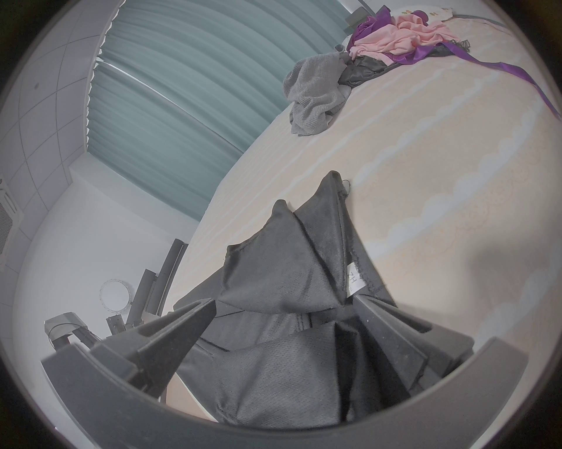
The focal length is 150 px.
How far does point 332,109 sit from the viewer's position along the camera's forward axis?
24.5cm

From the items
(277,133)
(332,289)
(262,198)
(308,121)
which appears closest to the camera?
(332,289)

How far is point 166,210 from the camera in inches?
81.63

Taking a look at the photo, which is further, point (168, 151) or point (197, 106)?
point (168, 151)

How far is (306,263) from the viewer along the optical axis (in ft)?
0.395

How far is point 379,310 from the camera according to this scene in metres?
0.063

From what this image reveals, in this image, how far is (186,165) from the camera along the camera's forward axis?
1.765 meters

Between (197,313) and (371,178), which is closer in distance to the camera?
(197,313)

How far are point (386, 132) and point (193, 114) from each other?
1.899 meters

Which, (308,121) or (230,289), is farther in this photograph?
(308,121)

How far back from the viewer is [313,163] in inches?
8.56

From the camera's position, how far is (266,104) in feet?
3.989

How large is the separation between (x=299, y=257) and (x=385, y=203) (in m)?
0.086

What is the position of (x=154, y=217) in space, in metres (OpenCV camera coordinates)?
(-1.931, -0.108, 1.908)

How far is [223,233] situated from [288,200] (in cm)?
26.4

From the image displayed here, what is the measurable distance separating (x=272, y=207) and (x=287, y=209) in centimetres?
6.8

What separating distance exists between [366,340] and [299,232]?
108mm

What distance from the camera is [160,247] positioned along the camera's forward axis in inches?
76.55

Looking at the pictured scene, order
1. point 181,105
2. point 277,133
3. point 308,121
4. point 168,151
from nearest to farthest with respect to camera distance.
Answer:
point 308,121 → point 277,133 → point 181,105 → point 168,151

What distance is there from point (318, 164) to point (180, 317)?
224 millimetres

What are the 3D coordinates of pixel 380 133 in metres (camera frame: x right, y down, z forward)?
(0.115, -0.105, 0.139)

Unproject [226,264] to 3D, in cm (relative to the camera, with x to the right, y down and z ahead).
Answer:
(-8.2, 6.0, 22.0)

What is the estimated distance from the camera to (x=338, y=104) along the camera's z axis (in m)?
0.244
